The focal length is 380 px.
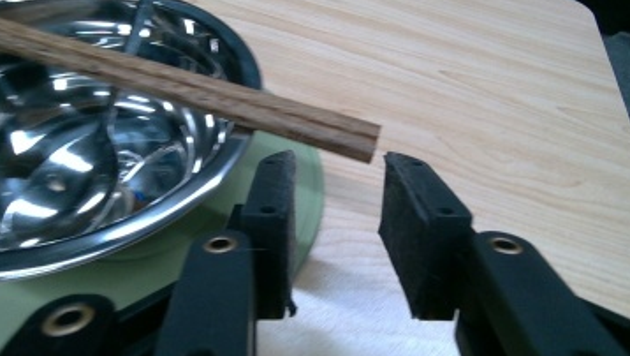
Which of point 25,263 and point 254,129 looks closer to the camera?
point 25,263

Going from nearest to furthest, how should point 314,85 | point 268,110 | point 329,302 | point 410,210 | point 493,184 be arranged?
point 410,210
point 268,110
point 329,302
point 493,184
point 314,85

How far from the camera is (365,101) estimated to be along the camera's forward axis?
0.727 ft

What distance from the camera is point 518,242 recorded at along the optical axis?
0.071 meters

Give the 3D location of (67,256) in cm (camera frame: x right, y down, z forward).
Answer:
(-6.0, 1.9, 9.1)

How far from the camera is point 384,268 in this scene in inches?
6.25

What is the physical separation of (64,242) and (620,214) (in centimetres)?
23.9

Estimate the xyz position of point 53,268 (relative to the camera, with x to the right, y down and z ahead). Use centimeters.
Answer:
(-6.2, 2.1, 8.9)

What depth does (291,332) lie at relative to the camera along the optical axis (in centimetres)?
13.8

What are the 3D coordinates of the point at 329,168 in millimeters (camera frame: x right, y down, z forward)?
(7, -5, 187)

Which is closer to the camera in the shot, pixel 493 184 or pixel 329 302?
pixel 329 302

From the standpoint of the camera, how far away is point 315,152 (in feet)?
0.611

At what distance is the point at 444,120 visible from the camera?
221 mm

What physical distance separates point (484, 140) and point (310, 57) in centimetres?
11.6

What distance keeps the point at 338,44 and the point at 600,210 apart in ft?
0.581

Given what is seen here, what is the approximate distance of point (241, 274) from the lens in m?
0.063

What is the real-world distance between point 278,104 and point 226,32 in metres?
0.060

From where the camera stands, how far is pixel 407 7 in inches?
11.78

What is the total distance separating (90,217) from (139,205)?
0.018m

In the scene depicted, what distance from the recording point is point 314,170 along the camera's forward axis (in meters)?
0.179

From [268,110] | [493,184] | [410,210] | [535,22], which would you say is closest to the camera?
[410,210]

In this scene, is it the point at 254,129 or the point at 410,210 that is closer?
the point at 410,210

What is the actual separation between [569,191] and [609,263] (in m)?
0.040
